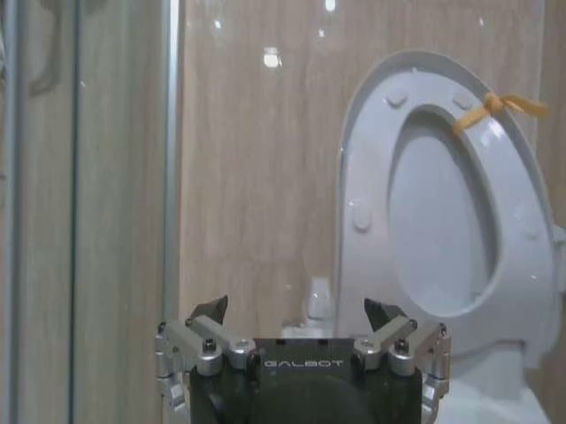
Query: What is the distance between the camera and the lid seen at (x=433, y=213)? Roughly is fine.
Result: 56 centimeters
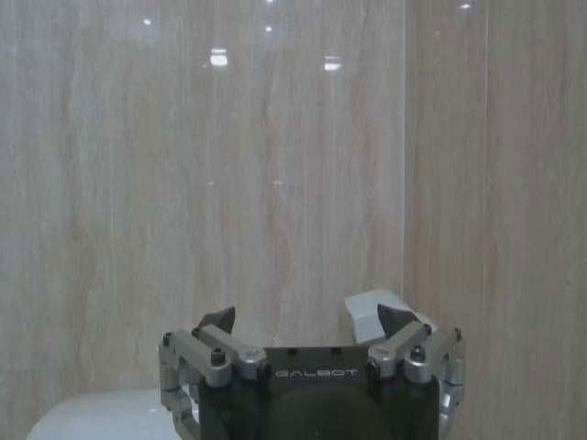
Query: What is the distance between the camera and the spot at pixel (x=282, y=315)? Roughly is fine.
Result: 64 centimeters
